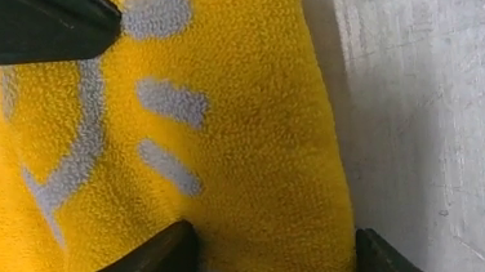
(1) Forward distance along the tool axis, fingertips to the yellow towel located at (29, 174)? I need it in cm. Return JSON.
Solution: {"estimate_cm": 1.6}
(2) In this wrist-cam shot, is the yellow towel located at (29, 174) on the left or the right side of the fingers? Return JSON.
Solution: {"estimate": "left"}
